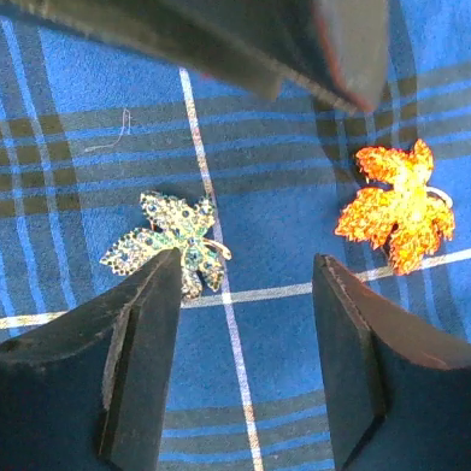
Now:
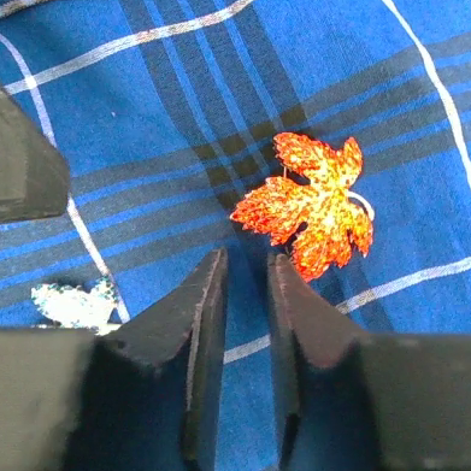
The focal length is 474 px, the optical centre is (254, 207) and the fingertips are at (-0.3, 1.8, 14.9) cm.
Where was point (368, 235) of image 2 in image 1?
[450, 221]
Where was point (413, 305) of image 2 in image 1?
out of view
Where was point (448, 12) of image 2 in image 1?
out of view
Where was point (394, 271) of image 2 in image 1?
[465, 242]
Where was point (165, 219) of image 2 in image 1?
[276, 155]
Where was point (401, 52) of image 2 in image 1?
out of view
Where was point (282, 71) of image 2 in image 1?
[408, 43]
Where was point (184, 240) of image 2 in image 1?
[289, 177]
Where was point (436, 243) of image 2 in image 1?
out of view
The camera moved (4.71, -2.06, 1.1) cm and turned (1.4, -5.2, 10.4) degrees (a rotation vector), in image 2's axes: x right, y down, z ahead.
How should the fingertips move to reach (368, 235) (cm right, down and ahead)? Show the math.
Match in image 1: (450, 221)
Lens distortion: small
Without the rotation = (450, 221) rotated by (-1.4, 5.2, -10.4) degrees = (503, 192)
Shift in x = 503 - 368 = 135 px
Pixels from centre = 503 - 254 = 249 px
Depth = (focal length · move right - pixels from centre · move ahead) / shift = (474 · 4.71 - 249 · 1.1) / 135 = (2232.54 - 273.9) / 135 = 1958.64 / 135 = 14.5 cm
Right of the camera = (x - centre x) · depth / focal length = (368 - 254) · 14.5 / 474 = 3.5 cm
Down from the camera = (y - centre y) · depth / focal length = (235 - 207) · 14.5 / 474 = 0.9 cm
From the fingertips = (right, down, depth) - fingertips = (3.5, 0.9, 14.5) - (-0.3, 1.8, 14.9) = (3.8, -0.9, -0.4) cm
Between the fingers? maybe
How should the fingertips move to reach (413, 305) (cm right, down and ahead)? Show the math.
Match in image 1: out of view, so can't triangulate
Depth by eye ≈ 14.8 cm
Right of the camera = (x - centre x) · depth / focal length = (413 - 254) · 14.8 / 474 = 5.0 cm
Down from the camera = (y - centre y) · depth / focal length = (305 - 207) · 14.8 / 474 = 3.1 cm
From the fingertips = (right, down, depth) - fingertips = (5.0, 3.1, 14.8) - (-0.3, 1.8, 14.9) = (5.3, 1.3, -0.1) cm
Between the fingers? no
